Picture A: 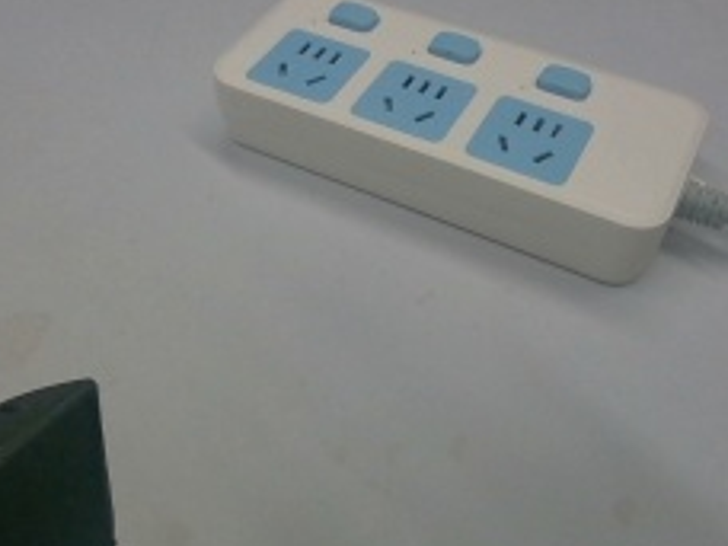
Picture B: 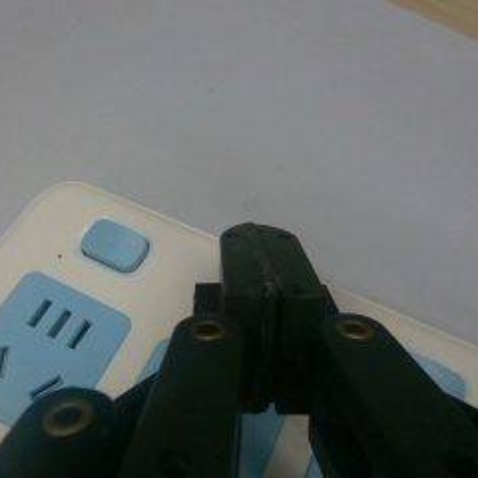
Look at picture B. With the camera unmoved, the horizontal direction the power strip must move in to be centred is right.
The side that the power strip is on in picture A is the right.
